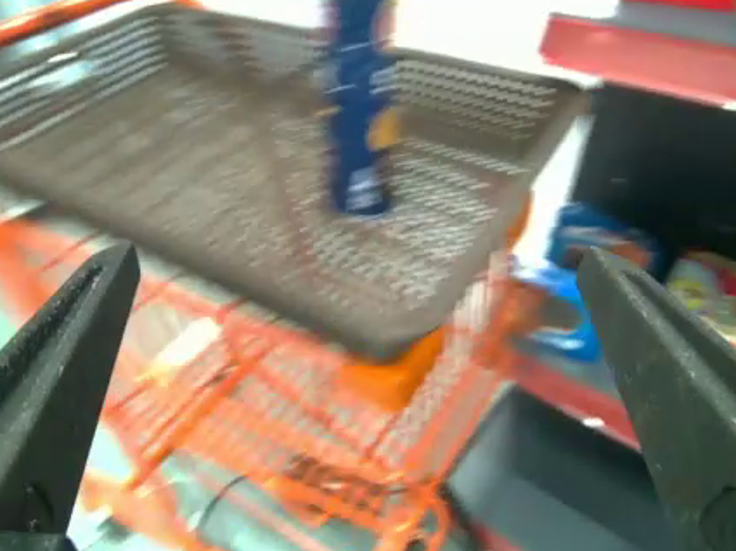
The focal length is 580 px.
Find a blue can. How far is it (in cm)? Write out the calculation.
Location: (361, 116)
Edge pixels: (326, 97), (392, 97)
Apparent size = 392 − 326 = 66 px
Real size ≈ 4.7 cm
Distance from the camera = focal length × real size ÷ apparent size = 580 × 4.7 ÷ 66 = 41.3 cm
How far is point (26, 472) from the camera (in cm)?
7.7
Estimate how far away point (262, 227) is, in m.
0.499
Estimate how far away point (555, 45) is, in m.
0.489
